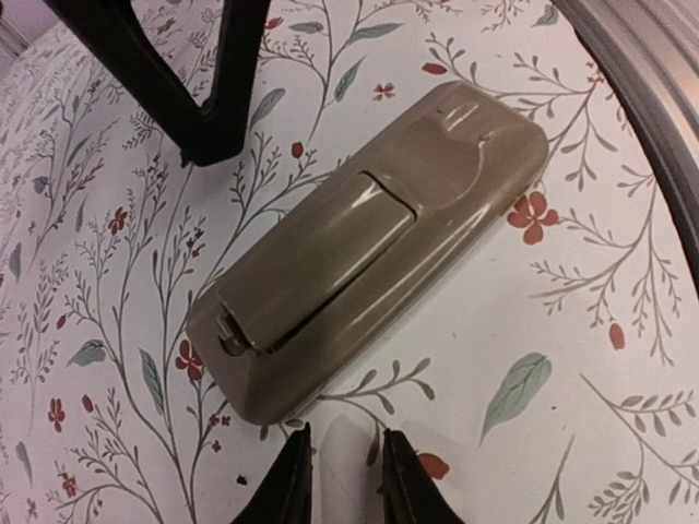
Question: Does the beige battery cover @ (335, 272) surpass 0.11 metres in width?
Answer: no

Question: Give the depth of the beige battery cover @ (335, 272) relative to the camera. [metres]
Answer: 0.100 metres

